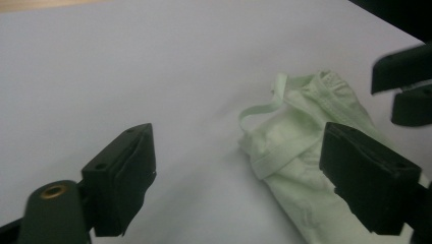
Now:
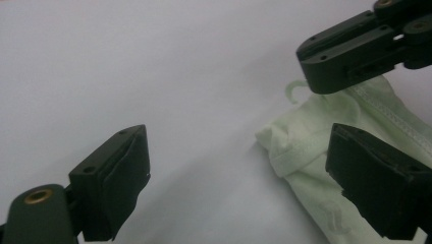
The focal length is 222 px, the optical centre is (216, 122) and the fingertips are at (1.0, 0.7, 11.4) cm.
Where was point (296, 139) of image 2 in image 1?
[272, 145]
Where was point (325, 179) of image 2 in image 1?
[298, 180]
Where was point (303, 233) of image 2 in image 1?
[280, 229]
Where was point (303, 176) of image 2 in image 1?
[279, 178]
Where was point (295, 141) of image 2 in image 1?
[272, 147]
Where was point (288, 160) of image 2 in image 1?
[266, 163]
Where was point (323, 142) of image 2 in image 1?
[296, 147]
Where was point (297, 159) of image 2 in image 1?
[273, 162]
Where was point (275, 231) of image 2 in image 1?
[256, 227]
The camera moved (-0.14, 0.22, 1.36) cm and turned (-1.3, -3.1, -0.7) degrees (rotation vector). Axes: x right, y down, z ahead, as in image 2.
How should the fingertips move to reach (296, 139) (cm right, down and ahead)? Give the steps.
Same point in image 1: (272, 145)
Lens distortion: small
Without the rotation = (272, 145) rotated by (1.3, 3.1, 0.7) degrees = (285, 141)
Parallax in x = 285 − 296 = -11 px
Pixels from centre = 285 − 216 = 69 px
Depth = (focal length × move right − pixels from centre × move ahead) ÷ parallax = (222 × (-0.14) − 69 × 1.36) ÷ (-11) = (-31.08 − 93.84) ÷ (-11) = -124.92 ÷ (-11) = 11.4 cm
Right of the camera = (x − centre x) × depth ÷ focal length = (296 − 216) × 11.4 ÷ 222 = 4.1 cm
Down from the camera = (y − centre y) × depth ÷ focal length = (139 − 122) × 11.4 ÷ 222 = 0.9 cm
Offset = (right, down, depth) − fingertips = (4.1, 0.9, 11.4) − (1.0, 0.7, 11.4) = (3.1, 0.2, 0.0) cm
Would closing now pinch that exact spot? maybe
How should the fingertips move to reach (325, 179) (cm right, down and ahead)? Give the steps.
Same point in image 1: (298, 180)
Lens distortion: small, but there's too little parallax to triangulate reliably
Depth ≈ 10.5 cm
Right of the camera = (x − centre x) × depth ÷ focal length = (325 − 216) × 10.5 ÷ 222 = 5.2 cm
Down from the camera = (y − centre y) × depth ÷ focal length = (179 − 122) × 10.5 ÷ 222 = 2.7 cm
Offset = (right, down, depth) − fingertips = (5.2, 2.7, 10.5) − (1.0, 0.7, 11.4) = (4.2, 2.0, -0.9) cm
Would closing now pinch that exact spot? maybe
